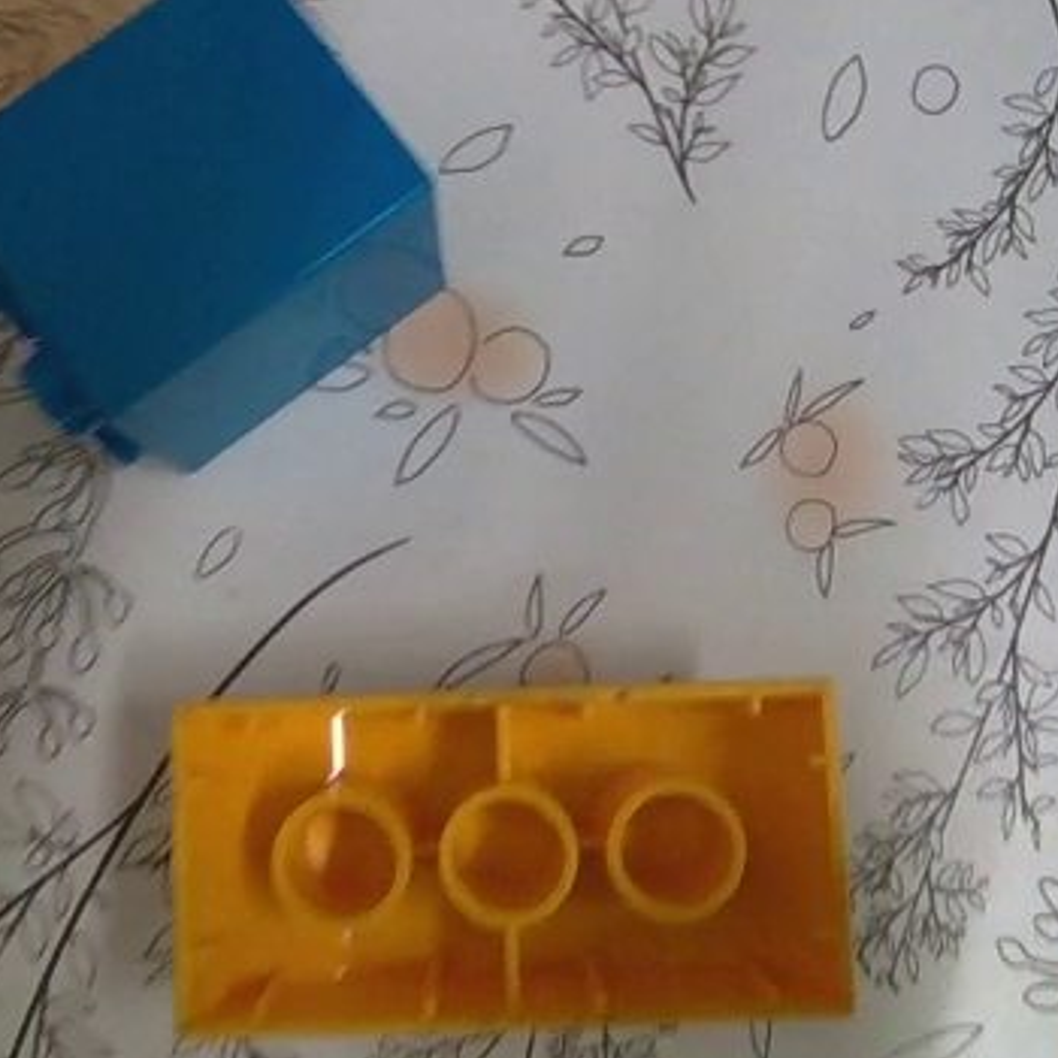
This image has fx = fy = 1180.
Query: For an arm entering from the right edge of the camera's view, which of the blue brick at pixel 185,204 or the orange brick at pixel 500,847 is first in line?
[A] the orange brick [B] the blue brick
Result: A
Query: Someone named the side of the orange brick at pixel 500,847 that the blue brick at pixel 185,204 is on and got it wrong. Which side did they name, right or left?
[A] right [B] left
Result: A
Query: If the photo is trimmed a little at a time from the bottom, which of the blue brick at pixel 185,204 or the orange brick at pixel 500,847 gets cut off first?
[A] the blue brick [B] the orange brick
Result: B
